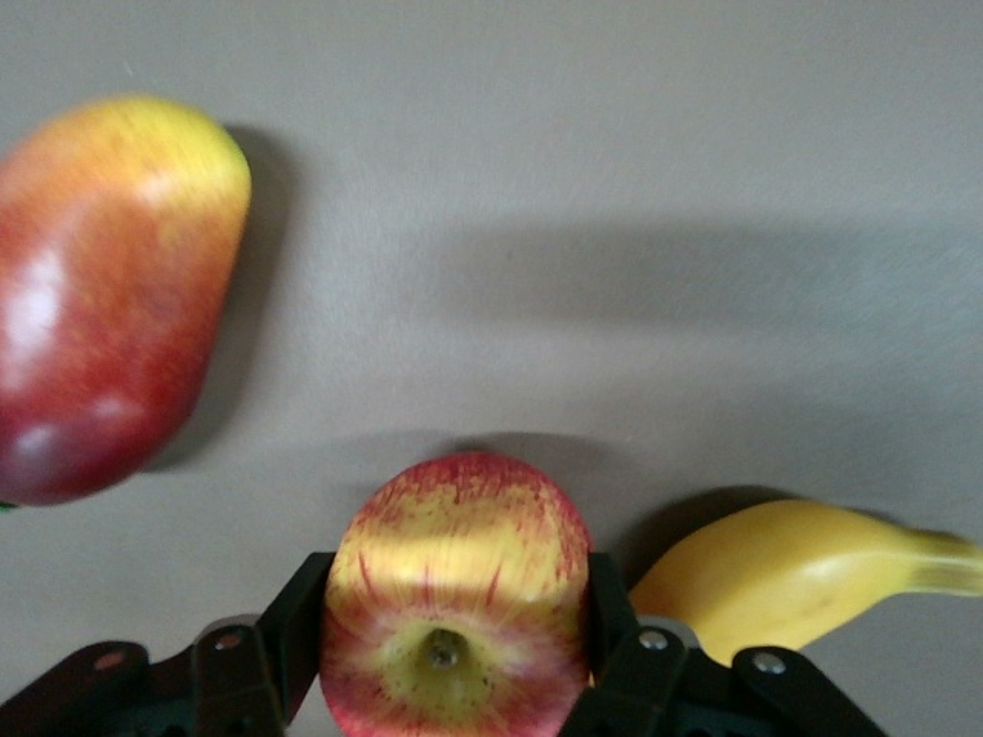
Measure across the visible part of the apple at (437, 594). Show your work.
True size ≈ 6.1 cm
Endpoints: (324, 594), (587, 594)
Size in the image = 587 - 324 = 263 px
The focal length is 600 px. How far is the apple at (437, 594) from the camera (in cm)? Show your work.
Depth = focal length × true size / size in the image = 600 × 6.1 / 263 = 13.9 cm
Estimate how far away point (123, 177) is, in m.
0.140
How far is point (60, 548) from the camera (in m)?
0.210
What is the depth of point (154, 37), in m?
0.180
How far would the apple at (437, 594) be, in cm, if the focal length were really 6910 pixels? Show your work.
Depth = focal length × true size / size in the image = 6910 × 6.1 / 263 = 160.3 cm
